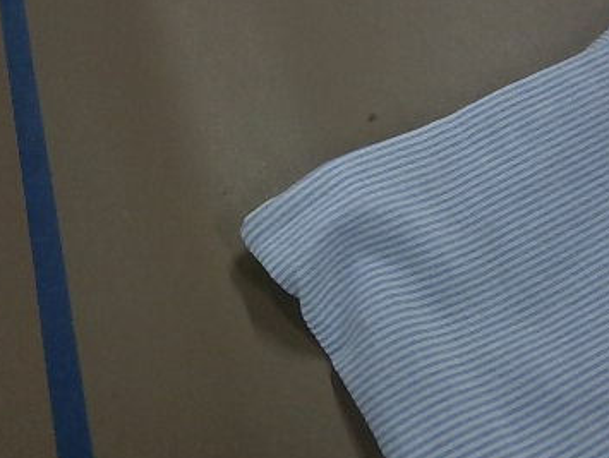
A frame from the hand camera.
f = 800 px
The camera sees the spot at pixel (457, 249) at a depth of 260 mm.
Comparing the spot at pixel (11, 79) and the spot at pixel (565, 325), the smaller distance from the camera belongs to the spot at pixel (565, 325).
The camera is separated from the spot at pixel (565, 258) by 255 mm.
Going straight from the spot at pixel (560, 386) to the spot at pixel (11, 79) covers 224 mm.
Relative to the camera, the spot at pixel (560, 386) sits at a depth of 235 mm.
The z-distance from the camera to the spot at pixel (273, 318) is 254 mm.
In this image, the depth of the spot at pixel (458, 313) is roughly 249 mm.
